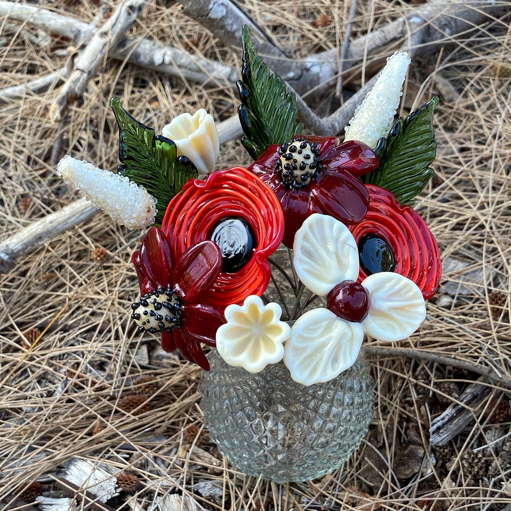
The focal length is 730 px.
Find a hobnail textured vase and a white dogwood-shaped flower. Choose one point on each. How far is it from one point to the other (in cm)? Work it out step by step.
Hobnail textured vase: pixel (285, 419), depth: about 41.9 cm
White dogwood-shaped flower: pixel (345, 303), depth: about 34.2 cm
Offset in the image plane: about 7.5 cm
Depth offset = 41.9 - 34.2 = 7.7 cm
Straight-line distance = sqrt(offset in the image plane^2 + depth offset^2) = sqrt(7.5^2 + 7.7^2) = 10.7 cm
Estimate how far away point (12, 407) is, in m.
0.500
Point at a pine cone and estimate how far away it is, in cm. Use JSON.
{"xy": [135, 404], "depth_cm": 49.8}
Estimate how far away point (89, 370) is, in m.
0.521
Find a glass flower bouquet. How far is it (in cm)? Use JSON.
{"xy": [315, 266], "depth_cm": 34.7}
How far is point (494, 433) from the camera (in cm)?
47.8
